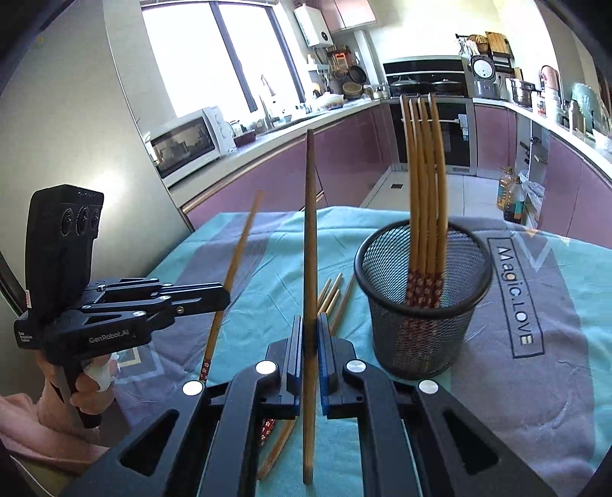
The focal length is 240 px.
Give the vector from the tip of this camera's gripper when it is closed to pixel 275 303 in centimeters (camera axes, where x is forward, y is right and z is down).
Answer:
(14.0, -3.8, 0.8)

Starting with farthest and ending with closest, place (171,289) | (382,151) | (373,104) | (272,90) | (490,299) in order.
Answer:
(382,151) → (373,104) → (272,90) → (490,299) → (171,289)

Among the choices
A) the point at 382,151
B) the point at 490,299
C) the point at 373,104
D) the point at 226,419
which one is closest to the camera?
the point at 226,419

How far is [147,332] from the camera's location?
0.10 meters

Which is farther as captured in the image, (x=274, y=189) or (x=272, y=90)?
(x=272, y=90)

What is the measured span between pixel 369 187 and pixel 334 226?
1.68 meters

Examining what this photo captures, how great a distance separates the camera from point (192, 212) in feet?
2.17

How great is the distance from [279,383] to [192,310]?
0.09 metres

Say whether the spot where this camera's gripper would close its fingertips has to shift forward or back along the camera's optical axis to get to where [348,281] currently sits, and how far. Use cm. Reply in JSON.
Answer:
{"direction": "forward", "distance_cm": 13.5}

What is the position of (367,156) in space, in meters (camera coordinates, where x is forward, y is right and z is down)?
(1.725, 0.482, -0.886)

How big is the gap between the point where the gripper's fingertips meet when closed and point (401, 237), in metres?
0.09

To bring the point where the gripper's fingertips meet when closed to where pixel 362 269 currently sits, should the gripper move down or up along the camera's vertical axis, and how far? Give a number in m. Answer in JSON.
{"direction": "up", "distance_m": 0.034}

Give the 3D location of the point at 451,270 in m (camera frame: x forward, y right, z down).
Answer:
(0.150, 0.107, 0.004)

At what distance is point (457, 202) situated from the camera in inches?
60.79

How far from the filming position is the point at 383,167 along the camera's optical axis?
83.24 inches

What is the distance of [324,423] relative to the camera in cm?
15.4

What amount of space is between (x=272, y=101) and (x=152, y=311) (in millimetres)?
1791

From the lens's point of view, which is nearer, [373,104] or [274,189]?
[274,189]

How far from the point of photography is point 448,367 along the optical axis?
156 mm

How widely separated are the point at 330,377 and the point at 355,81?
3002 mm

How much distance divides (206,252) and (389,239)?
344 mm

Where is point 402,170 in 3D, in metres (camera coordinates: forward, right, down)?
(2.219, 1.007, -1.010)

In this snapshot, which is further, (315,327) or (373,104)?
(373,104)

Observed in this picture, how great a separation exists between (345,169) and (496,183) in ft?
5.07

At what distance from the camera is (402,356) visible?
0.490ft

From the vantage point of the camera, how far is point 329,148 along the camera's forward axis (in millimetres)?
1251

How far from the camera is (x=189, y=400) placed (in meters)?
0.06
